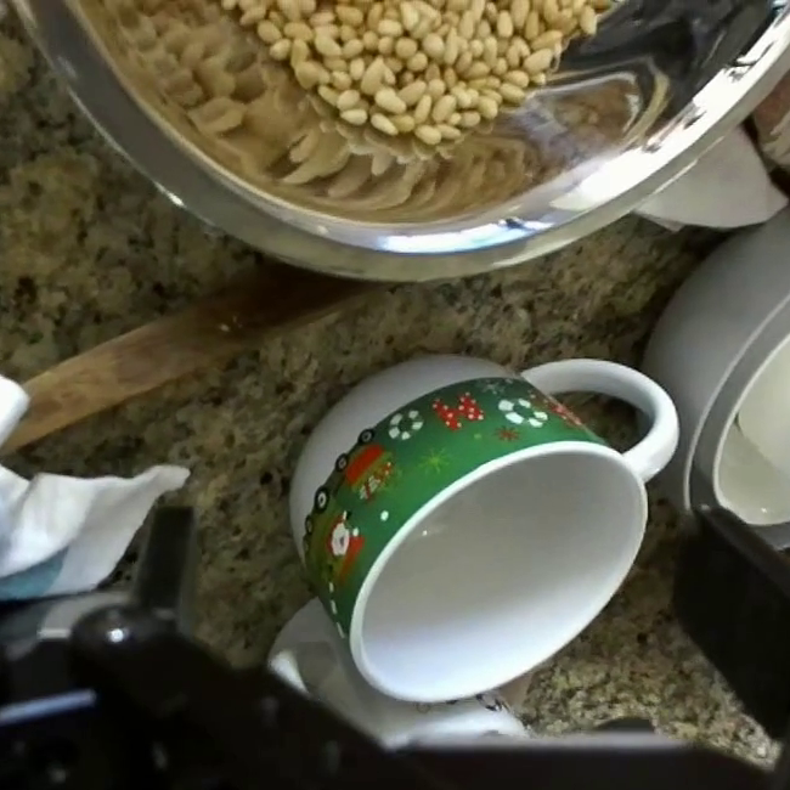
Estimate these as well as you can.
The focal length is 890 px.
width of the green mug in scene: 13 cm.
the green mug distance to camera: 28 cm.
